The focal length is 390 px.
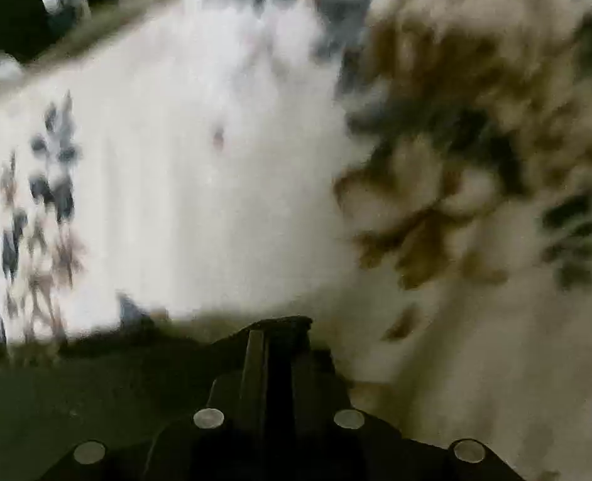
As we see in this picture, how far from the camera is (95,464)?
6.3 centimetres

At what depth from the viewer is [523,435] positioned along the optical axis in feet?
0.346

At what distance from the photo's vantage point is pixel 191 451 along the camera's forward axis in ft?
0.231

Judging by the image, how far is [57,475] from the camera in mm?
58

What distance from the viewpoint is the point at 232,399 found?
0.293 feet

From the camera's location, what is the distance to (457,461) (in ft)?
0.219

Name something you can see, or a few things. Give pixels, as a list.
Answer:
- dark green garment (80, 400)

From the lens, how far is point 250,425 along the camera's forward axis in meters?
0.080

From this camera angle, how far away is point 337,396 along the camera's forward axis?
9.3 cm
